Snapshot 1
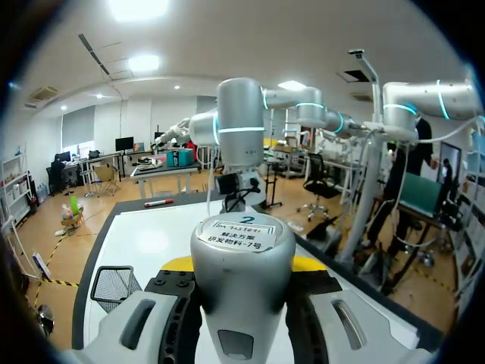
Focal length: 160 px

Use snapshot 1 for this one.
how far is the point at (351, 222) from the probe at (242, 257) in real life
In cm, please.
Roughly 259.9 cm
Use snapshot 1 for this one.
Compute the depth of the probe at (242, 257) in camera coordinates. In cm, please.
Roughly 6.0 cm
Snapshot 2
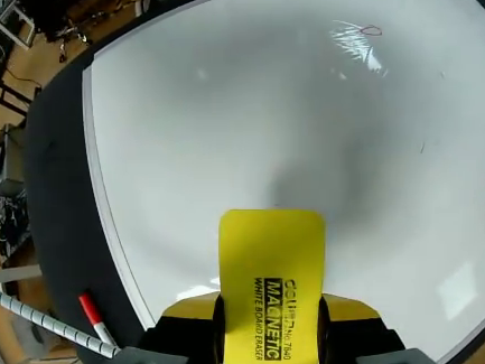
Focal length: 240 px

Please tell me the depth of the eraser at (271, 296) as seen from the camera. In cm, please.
Roughly 9.1 cm
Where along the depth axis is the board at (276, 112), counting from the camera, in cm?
Roughly 21.9 cm
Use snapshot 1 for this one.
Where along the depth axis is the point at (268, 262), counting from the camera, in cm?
Roughly 6.1 cm
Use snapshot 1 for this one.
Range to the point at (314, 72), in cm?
Roughly 248.3 cm
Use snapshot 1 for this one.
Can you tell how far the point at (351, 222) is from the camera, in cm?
Roughly 203.4 cm
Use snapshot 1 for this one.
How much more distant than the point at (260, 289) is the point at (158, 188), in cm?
Roughly 278.3 cm
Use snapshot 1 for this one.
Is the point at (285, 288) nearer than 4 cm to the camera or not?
No
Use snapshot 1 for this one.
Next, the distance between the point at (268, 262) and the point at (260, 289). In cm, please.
Roughly 1.5 cm
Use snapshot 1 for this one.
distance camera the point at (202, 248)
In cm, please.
Roughly 6.5 cm
